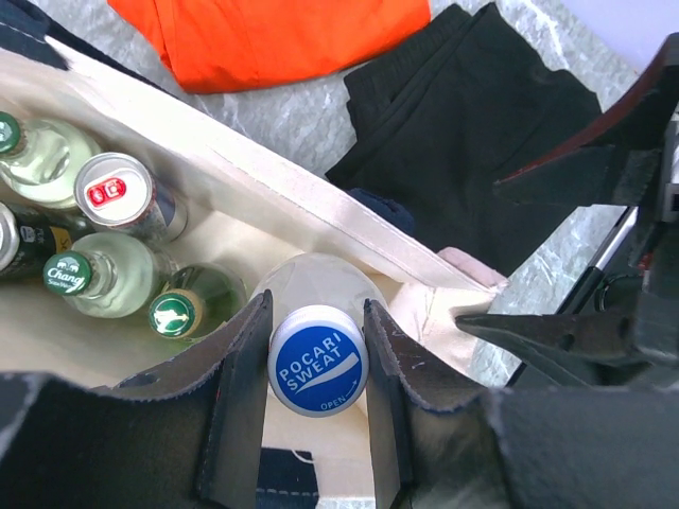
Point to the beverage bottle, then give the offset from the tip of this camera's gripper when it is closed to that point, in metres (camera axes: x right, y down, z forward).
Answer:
(318, 362), offset (0.000, 0.012, -0.032)

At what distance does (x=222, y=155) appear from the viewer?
20.2 cm

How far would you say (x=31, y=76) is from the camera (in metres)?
0.24

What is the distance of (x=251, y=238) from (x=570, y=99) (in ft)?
1.24

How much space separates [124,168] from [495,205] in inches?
14.23

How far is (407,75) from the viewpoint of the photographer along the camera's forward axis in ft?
1.42

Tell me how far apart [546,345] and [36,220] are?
33.1 centimetres

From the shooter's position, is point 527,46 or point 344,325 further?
point 527,46

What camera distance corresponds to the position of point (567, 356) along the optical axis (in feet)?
0.56

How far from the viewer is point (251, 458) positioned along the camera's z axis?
10.8 cm

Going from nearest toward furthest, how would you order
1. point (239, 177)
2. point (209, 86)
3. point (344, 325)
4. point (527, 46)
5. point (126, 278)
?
1. point (344, 325)
2. point (239, 177)
3. point (126, 278)
4. point (209, 86)
5. point (527, 46)

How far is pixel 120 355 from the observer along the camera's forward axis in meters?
0.29

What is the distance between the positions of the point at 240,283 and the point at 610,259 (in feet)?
1.41

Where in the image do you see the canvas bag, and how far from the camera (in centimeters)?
(318,212), 20.8 centimeters

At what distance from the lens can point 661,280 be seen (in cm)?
14.8

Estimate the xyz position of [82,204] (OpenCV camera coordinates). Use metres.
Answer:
(-0.174, -0.036, 0.280)

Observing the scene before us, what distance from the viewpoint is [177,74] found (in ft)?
1.32

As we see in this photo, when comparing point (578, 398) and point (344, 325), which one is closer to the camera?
point (578, 398)

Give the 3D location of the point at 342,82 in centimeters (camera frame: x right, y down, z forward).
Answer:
(0.4, -19.2, 45.4)
